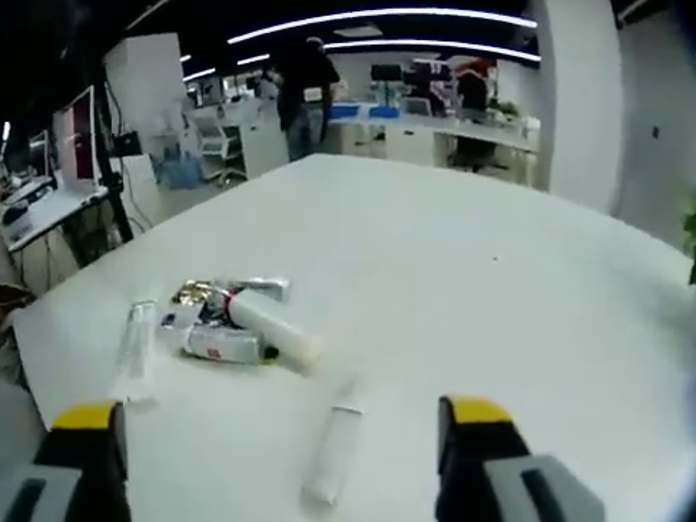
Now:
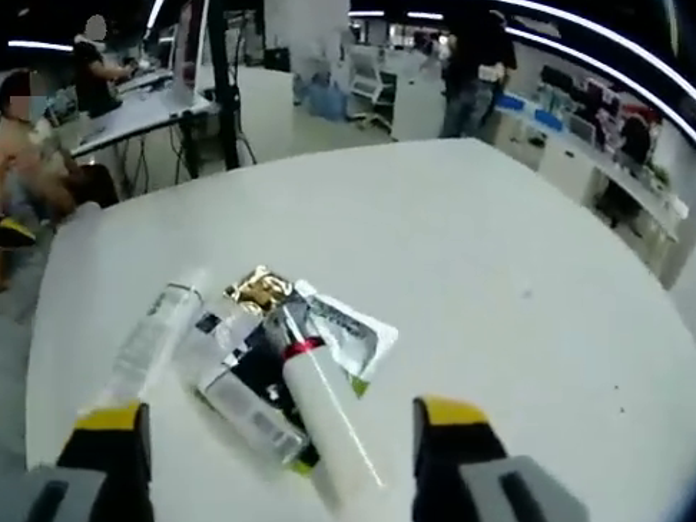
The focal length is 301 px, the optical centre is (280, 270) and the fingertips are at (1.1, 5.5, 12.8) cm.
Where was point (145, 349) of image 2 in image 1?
[137, 338]
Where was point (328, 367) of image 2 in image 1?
[255, 296]
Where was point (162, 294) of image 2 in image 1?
[131, 311]
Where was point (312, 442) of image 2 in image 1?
[266, 339]
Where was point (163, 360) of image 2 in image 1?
[152, 341]
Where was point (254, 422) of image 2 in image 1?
[226, 337]
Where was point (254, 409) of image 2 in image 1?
[223, 332]
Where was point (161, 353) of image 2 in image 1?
[148, 337]
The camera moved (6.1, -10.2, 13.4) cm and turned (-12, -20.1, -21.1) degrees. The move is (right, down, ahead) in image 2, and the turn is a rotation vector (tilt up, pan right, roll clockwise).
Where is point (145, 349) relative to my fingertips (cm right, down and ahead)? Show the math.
Match in image 1: (137, 338)
Lens distortion: large, but it has little effect on this depth
With the camera's turn undone = (137, 338) rotated by (12, 20.1, 21.1) degrees = (249, 240)
Disparity in y = 240 − 349 = -109 px
Pixels from centre = 240 − 270 = -30 px
Depth = (focal length × move down − pixels from centre × move ahead) / disparity = (301 × (-10.2) − (-30) × 13.4) / (-109) = (-3070.2 − (-402)) / (-109) = -2668.2 / (-109) = 24.5 cm
Right of the camera ≈ -12.2 cm
Down from the camera ≈ 7.1 cm
From the fingertips = (right, down, depth) − fingertips = (-12.2, 7.1, 24.5) − (1.1, 5.5, 12.8) = (-13.3, 1.6, 11.7) cm
Between the fingers? no
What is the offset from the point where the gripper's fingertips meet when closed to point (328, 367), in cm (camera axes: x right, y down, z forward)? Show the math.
Match in image 1: (255, 296)
Lens distortion: small
With the camera's turn undone = (255, 296) rotated by (12, 20.1, 21.1) degrees = (365, 242)
Disparity in y = 242 − 367 = -125 px
Pixels from centre = 242 − 270 = -28 px
Depth = (focal length × move down − pixels from centre × move ahead) / disparity = (301 × (-10.2) − (-28) × 13.4) / (-125) = (-3070.2 − (-375.2)) / (-125) = -2695 / (-125) = 21.6 cm
Right of the camera ≈ 3.6 cm
Down from the camera ≈ 7.3 cm
From the fingertips = (right, down, depth) − fingertips = (3.6, 7.3, 21.6) − (1.1, 5.5, 12.8) = (2.5, 1.8, 8.8) cm
Between the fingers? no
